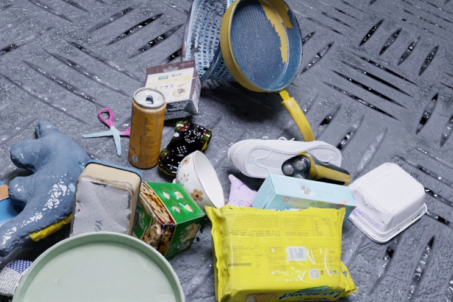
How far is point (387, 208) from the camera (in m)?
1.057
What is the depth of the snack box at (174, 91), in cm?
113.2
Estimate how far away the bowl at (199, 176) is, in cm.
97.4
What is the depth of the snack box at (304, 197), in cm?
99.0
